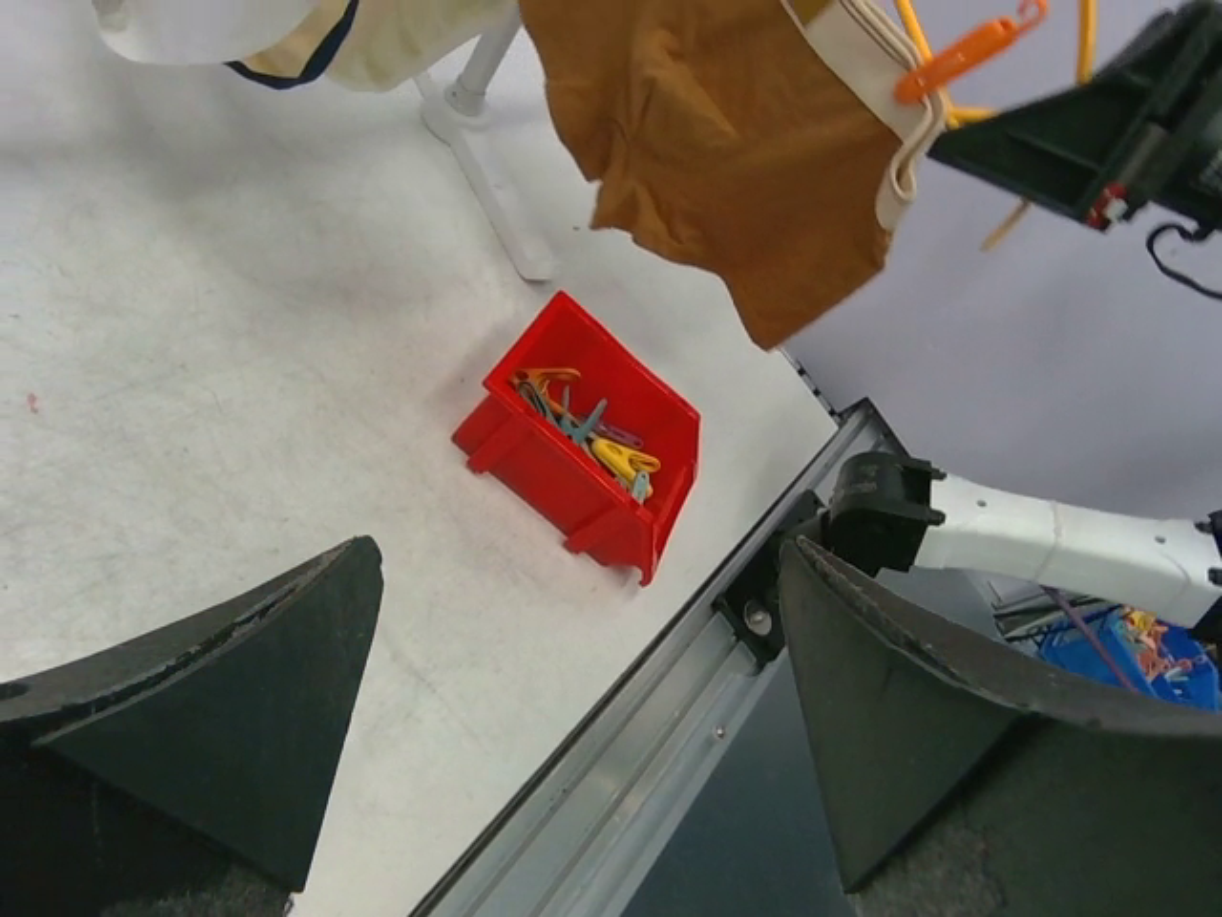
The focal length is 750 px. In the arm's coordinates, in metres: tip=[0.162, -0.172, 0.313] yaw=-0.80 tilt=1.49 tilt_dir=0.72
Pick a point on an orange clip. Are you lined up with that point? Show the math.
Orange clip: at (995, 37)
Spot straight below the gripper: (234, 786)
Gap right in the image ≈ 0.177 m
Gap up in the image ≈ 0.300 m
Image right, in the arm's axes = (cos(yaw), sin(yaw)) = (cos(-0.80), sin(-0.80)) = (0.697, -0.717)
Image up, in the arm's axes = (-sin(yaw), cos(yaw)) = (0.717, 0.697)
Move = gap right × image right + gap up × image up = 0.177 × (0.697, -0.717) + 0.300 × (0.717, 0.697) = (0.338, 0.082) m
New position = tip + move = (0.162, -0.172) + (0.338, 0.082) = (0.500, -0.090) m
Length of the move = √(0.338² + 0.082²) = 0.348 m
Lined up (within 0.02 m)? 0.348 ≥ 0.02, so no
